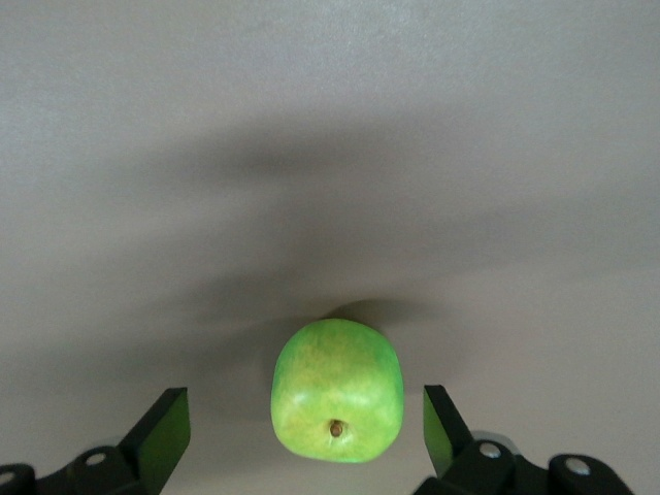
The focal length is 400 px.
The distance from the camera to the apple comes out to 21.4 centimetres.
To grasp the apple, the gripper must open about 7.7 centimetres.
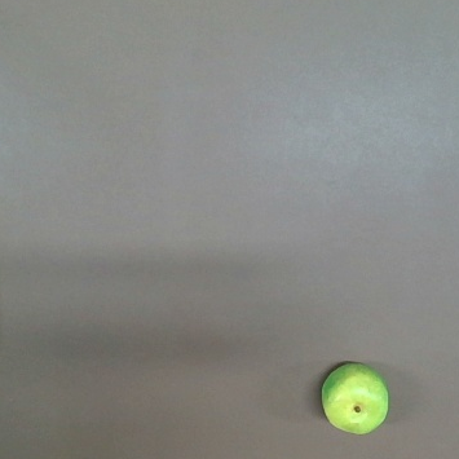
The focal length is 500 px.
The distance from the camera to the apple comes out to 58.6 centimetres.
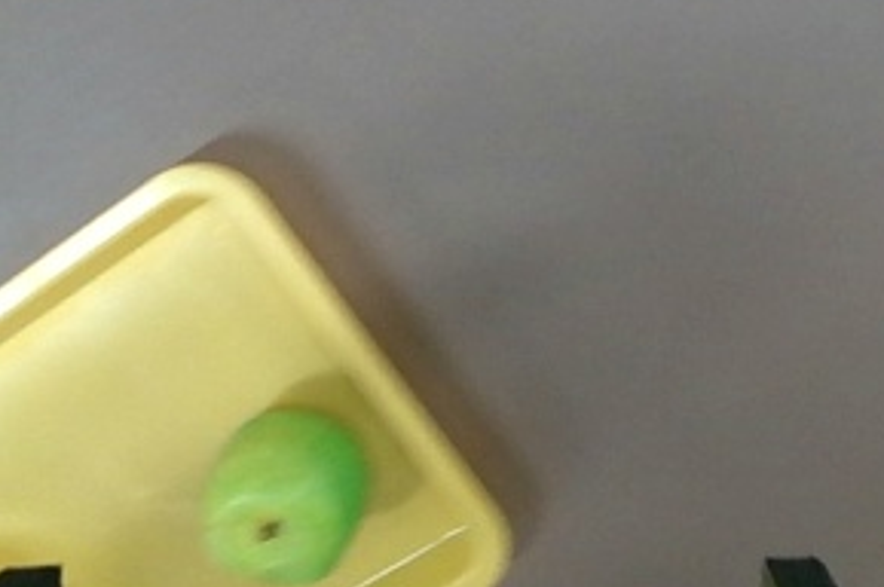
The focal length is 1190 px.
The distance from the camera to the tray comes out to 61.6 centimetres.
